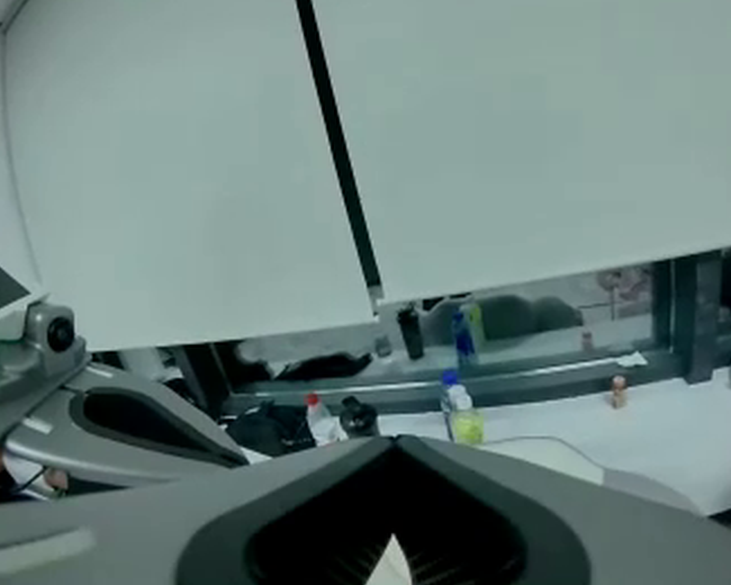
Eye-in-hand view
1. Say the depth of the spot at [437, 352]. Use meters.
From where the picture was taken, the spot at [437, 352] is about 1.318 meters away.
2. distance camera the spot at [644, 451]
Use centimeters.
The camera sees the spot at [644, 451] at a depth of 60.1 centimeters.
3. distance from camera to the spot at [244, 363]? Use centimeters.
Looking through the camera, the spot at [244, 363] is about 147.5 centimeters away.
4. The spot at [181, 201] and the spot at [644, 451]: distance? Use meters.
Measured point to point, the spot at [181, 201] and the spot at [644, 451] are 1.370 meters apart.
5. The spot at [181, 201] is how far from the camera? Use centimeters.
The range from the camera to the spot at [181, 201] is 92.3 centimeters.
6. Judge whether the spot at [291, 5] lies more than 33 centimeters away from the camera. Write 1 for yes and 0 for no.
1
